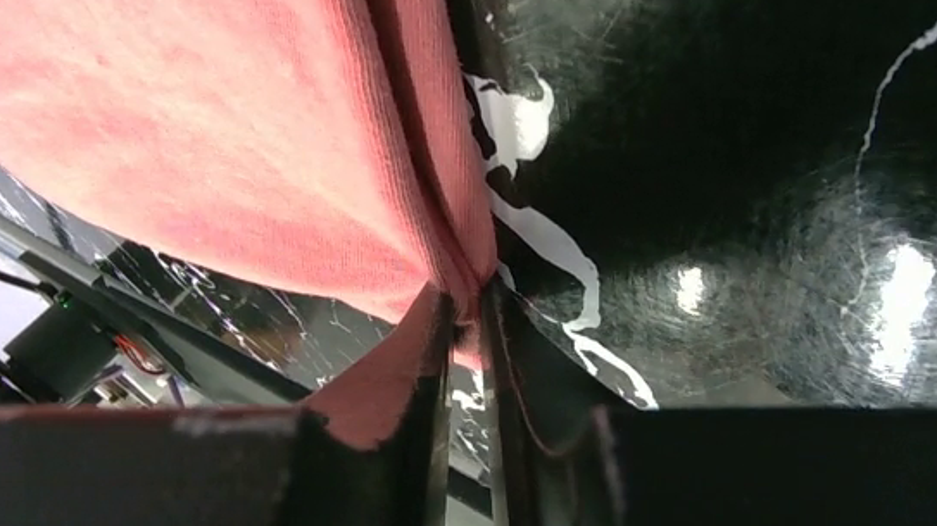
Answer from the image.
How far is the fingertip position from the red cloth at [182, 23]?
approx 78 mm

